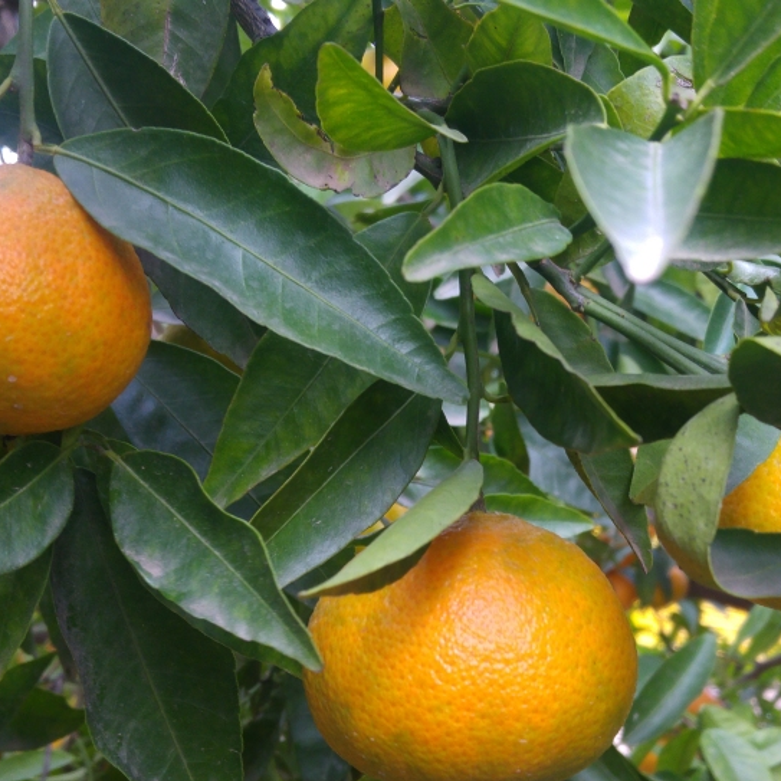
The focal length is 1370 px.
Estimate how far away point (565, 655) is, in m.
0.270
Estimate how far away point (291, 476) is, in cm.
27.9
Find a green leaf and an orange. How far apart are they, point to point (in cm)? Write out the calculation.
Green leaf: pixel (255, 249), depth ≈ 27.5 cm
Orange: pixel (475, 666), depth ≈ 26.5 cm
Gap across the image ≈ 9.3 cm
Depth gap = 27.5 − 26.5 = 1.0 cm
Straight-line distance = √(gap across the image² + depth gap²) = √(9.3² + 1.0²) = 9.4 cm
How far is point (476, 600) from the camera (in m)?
0.273
